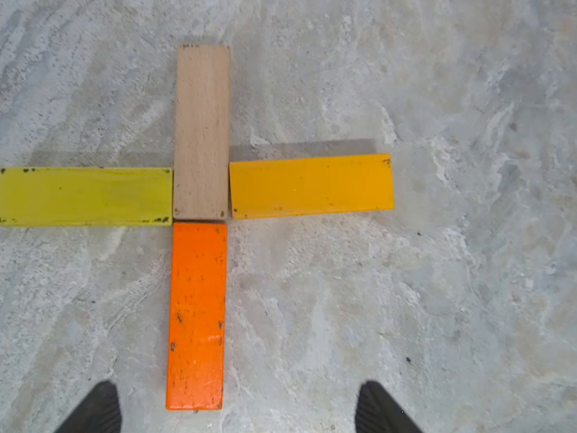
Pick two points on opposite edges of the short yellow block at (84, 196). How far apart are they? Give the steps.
Real size: about 2.8 cm
Opposite edges: (84, 168), (84, 225)
Size in the image = 225 - 168 = 57 px
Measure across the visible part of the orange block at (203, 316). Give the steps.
Real size: about 2.8 cm
Opposite edges: (169, 315), (224, 317)
Size in the image = sqrt((224 - 169)^2 + (317 - 315)^2) = 55 px
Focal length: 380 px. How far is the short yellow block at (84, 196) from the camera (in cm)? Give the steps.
Distance = focal length * real size / size in the image = 380 * 2.8 / 57 = 18.7 cm
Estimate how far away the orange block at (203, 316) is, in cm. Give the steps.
Distance = focal length * real size / size in the image = 380 * 2.8 / 55 = 19.3 cm
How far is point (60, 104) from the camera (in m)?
0.214
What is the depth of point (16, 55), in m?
0.214
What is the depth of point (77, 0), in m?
0.219
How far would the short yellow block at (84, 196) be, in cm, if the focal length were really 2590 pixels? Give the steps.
Distance = focal length * real size / size in the image = 2590 * 2.8 / 57 = 127.2 cm
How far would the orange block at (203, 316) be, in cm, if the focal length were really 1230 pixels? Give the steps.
Distance = focal length * real size / size in the image = 1230 * 2.8 / 55 = 62.6 cm
